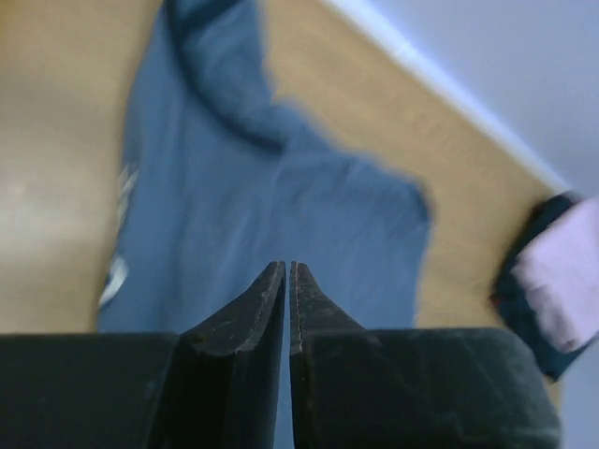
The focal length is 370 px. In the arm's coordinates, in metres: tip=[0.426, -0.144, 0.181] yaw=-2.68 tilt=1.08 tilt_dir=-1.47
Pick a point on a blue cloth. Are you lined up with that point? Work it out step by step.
Blue cloth: at (236, 186)
Going straight down, the gripper lands at: (180, 265)
Error right in the image ≈ 0.046 m
Error up in the image ≈ 0.068 m
Image right, in the arm's axes = (cos(yaw), sin(yaw)) = (cos(-2.68), sin(-2.68)) = (-0.895, -0.445)
Image up, in the arm's axes = (-sin(yaw), cos(yaw)) = (0.445, -0.895)
Move = error right * image right + error up * image up = 0.046 * (-0.895, -0.445) + 0.068 * (0.445, -0.895) = (-0.011, -0.081) m
Target = tip + move = (0.426, -0.144) + (-0.011, -0.081) = (0.415, -0.225) m
Distance to move = sqrt((-0.011)^2 + (-0.081)^2) = 0.082 m
Lined up (within 0.02 m)? 0.082 >= 0.02, so no
